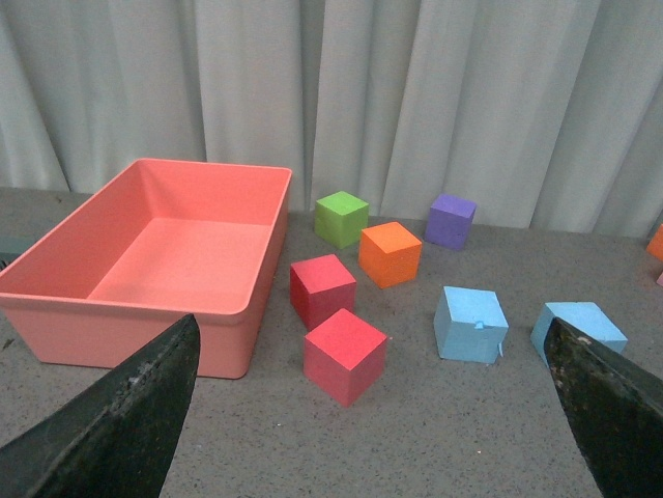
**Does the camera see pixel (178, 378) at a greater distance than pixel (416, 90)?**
no

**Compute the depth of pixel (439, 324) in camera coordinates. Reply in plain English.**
Around 47.6 cm.

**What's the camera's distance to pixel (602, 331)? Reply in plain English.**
The camera is 42.8 cm from pixel (602, 331).

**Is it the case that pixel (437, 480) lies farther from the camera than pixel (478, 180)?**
no

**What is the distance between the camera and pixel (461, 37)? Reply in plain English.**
It's roughly 57.1 cm from the lens.

